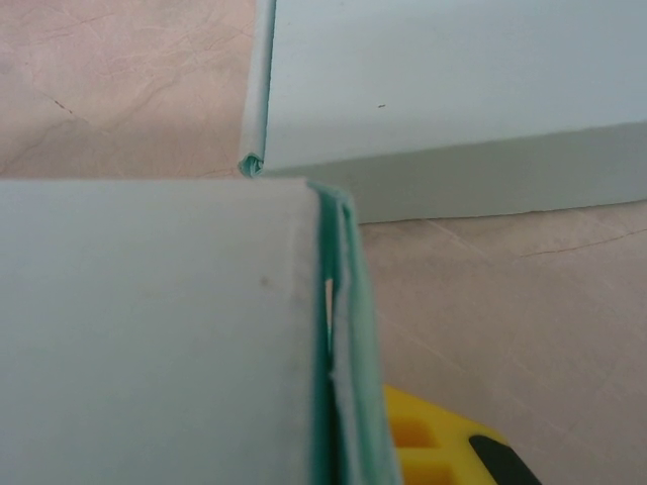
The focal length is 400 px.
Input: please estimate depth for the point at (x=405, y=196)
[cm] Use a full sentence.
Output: The z-distance from the camera to the point at (x=405, y=196) is 11.6 cm.
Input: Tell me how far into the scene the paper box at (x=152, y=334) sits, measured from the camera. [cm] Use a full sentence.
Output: In camera coordinates, the paper box at (x=152, y=334) has a depth of 5.7 cm.
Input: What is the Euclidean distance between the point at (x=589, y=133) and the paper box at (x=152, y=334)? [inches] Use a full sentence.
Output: Taking depth into account, the point at (x=589, y=133) and the paper box at (x=152, y=334) are 3.8 in apart.
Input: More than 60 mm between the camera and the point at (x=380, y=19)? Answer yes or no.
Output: yes
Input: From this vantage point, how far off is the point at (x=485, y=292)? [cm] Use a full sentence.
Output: Seen from the camera, the point at (x=485, y=292) lies at a depth of 11.9 cm.
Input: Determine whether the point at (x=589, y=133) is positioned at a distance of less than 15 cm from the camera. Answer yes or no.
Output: yes
